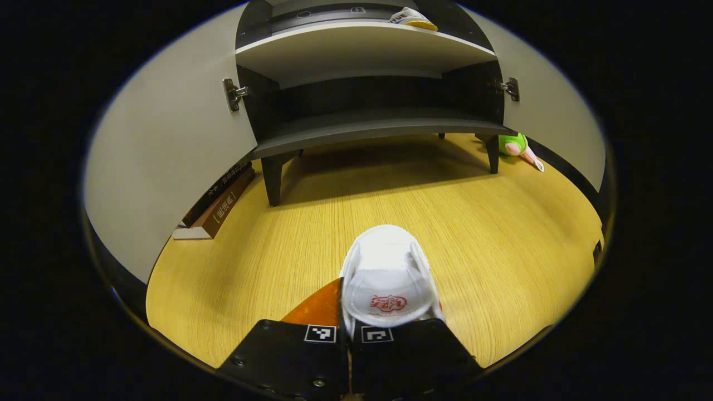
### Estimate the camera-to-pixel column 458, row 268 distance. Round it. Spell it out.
seventeen centimetres

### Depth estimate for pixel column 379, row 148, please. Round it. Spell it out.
forty-six centimetres

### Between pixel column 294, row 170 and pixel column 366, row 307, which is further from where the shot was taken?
pixel column 294, row 170

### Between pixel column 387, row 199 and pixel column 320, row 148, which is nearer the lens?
pixel column 387, row 199

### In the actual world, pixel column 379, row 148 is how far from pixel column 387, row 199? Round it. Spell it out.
twenty-four centimetres

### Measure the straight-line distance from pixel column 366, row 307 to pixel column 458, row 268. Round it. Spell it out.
thirteen centimetres

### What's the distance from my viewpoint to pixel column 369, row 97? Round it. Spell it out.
forty-three centimetres

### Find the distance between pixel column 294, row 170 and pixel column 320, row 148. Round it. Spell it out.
fourteen centimetres

